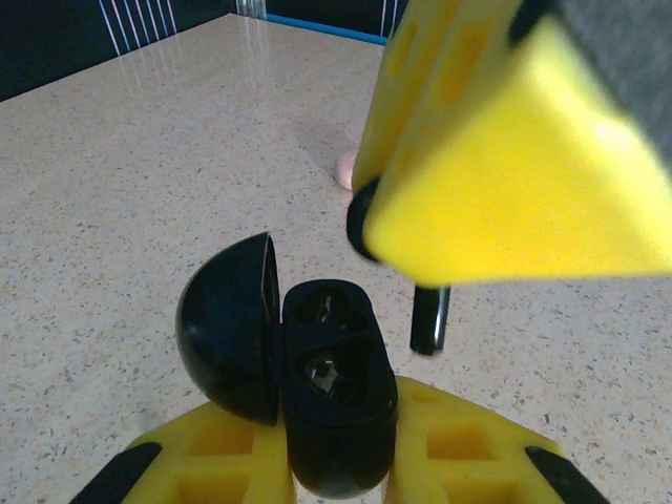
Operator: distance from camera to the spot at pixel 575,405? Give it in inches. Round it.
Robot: 9 inches
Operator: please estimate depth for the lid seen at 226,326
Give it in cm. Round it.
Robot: 6 centimeters
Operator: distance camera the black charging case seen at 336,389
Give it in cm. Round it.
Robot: 7 centimeters
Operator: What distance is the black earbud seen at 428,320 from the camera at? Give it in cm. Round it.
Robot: 7 centimeters
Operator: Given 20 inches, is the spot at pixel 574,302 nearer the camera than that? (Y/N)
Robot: Y
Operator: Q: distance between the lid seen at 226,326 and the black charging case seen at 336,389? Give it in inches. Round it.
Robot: 1 inch
